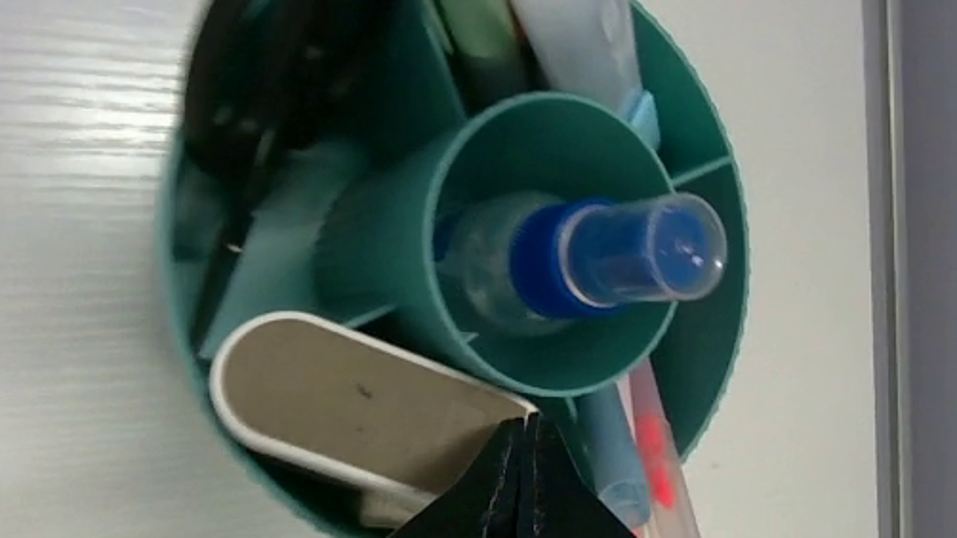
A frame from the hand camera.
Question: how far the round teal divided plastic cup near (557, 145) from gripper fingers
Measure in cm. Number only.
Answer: 6.4

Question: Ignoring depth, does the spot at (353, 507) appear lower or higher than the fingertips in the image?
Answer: lower

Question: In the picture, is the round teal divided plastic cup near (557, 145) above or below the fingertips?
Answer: above

